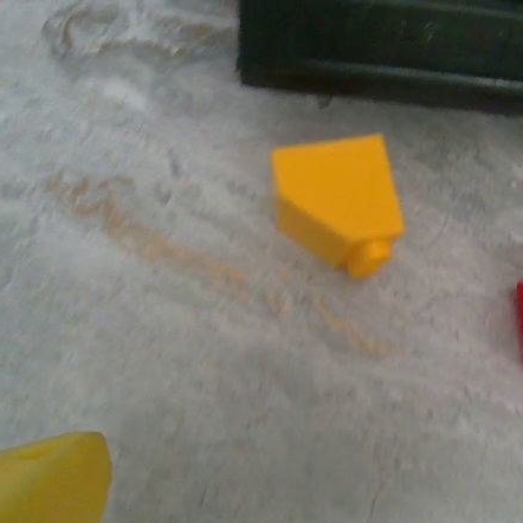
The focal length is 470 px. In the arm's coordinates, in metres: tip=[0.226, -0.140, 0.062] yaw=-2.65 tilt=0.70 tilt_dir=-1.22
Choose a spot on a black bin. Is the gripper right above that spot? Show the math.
Black bin: pixel (436, 53)
Where the gripper would land: (298, 439)
Gap right in the picture ≈ 0.034 m
Gap up in the picture ≈ 0.104 m
Picture right, in the arm's axes = (cos(yaw), sin(yaw)) = (cos(-2.65), sin(-2.65)) = (-0.882, -0.472)
Picture up, in the arm's axes = (-sin(yaw), cos(yaw)) = (0.472, -0.882)
Move = gap right · picture right + gap up · picture up = 0.034 · (-0.882, -0.472) + 0.104 · (0.472, -0.882) = (0.019, -0.108) m
Goal = tip + move = (0.226, -0.140) + (0.019, -0.108) = (0.245, -0.248) m
Length of the move = √(0.019² + (-0.108)²) = 0.110 m
Lined up (within 0.02 m)? 0.110 ≥ 0.02, so no
